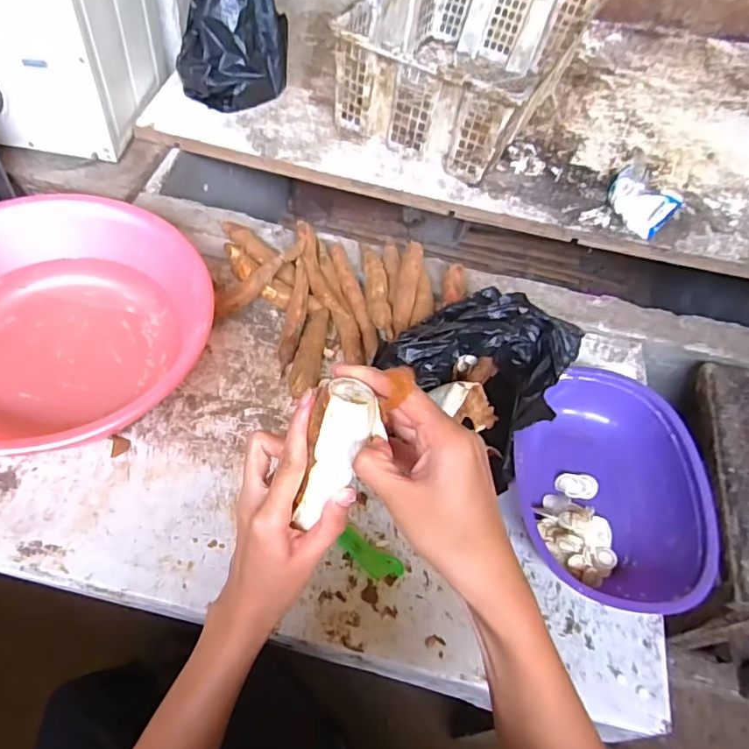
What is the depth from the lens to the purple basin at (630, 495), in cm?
63.9
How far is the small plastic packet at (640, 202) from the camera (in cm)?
86.1
